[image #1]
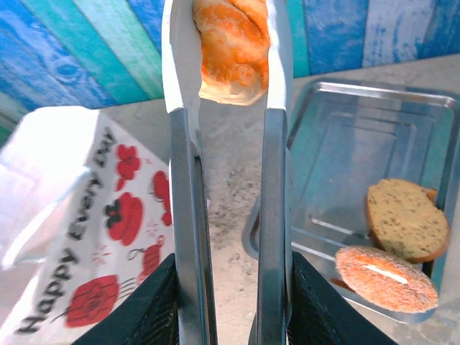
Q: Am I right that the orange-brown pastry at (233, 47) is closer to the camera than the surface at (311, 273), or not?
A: No.
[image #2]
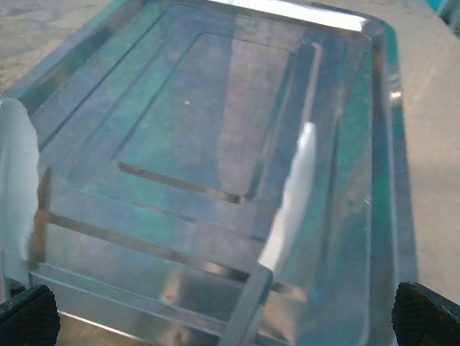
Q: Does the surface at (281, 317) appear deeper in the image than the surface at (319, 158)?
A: No.
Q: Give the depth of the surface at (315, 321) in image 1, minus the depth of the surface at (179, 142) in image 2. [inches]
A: -6.4 inches.
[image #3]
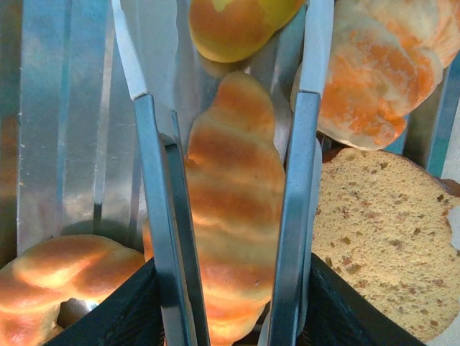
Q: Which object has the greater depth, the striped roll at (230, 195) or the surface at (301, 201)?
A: The striped roll at (230, 195).
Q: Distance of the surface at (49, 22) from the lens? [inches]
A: 5.9 inches.
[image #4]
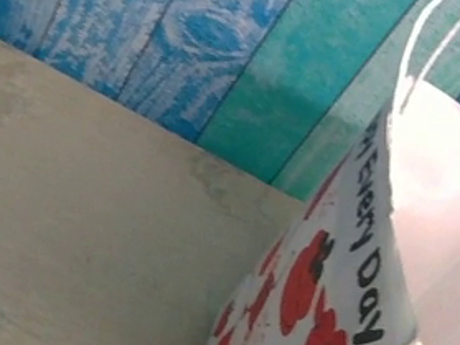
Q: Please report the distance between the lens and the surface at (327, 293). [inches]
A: 11.8 inches.
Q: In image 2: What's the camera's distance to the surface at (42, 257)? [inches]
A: 6.4 inches.
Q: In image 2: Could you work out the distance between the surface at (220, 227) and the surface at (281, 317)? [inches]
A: 2.1 inches.
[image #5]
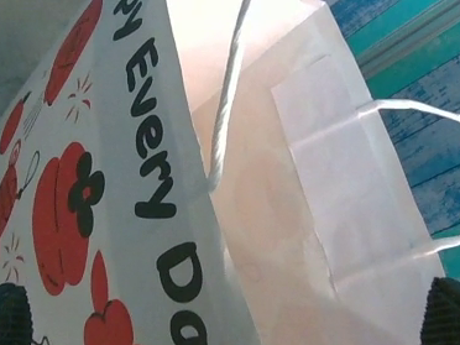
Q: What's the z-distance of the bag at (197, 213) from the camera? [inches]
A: 5.1 inches.
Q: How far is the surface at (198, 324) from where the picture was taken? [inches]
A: 4.9 inches.
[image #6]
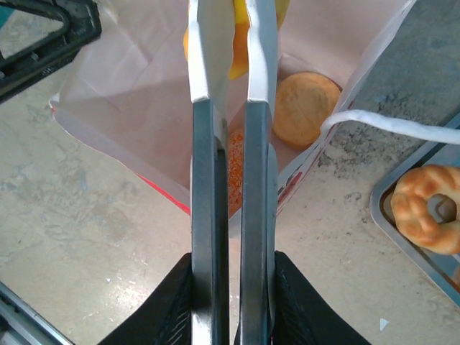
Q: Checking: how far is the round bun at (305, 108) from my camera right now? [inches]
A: 13.4 inches.
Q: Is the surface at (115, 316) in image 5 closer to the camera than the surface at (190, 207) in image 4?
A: Yes.
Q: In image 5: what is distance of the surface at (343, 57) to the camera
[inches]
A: 10.1 inches.
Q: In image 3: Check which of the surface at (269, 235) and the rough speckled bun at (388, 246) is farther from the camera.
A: The rough speckled bun at (388, 246).
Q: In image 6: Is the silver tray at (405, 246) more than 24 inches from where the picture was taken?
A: No.
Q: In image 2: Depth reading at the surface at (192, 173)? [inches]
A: 8.2 inches.
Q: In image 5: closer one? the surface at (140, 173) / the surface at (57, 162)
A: The surface at (140, 173).
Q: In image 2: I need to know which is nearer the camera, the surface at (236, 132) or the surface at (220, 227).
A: The surface at (220, 227).
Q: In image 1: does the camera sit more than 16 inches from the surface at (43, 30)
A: Yes.
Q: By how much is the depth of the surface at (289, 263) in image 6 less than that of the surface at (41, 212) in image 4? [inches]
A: 17.1 inches.
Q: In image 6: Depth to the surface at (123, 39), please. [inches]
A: 6.6 inches.
